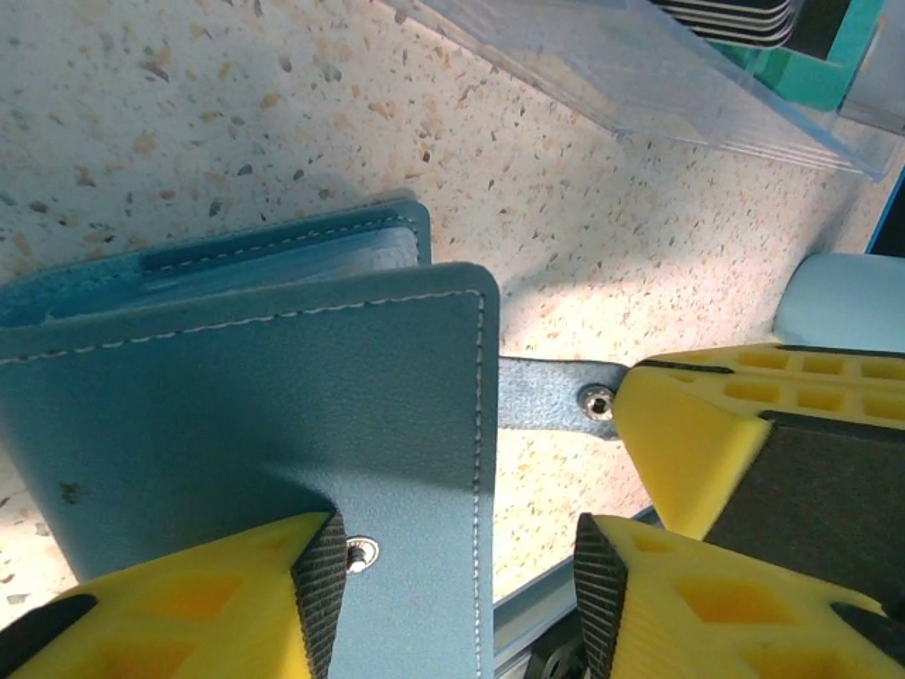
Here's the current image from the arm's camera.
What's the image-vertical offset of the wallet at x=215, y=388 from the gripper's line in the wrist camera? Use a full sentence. To line the gripper up with the wallet at x=215, y=388 in its own frame, it must move 3.2 centimeters up.
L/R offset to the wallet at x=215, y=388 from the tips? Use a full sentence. The side-to-side move that centers the gripper on the wallet at x=215, y=388 is 3.4 centimeters to the left.
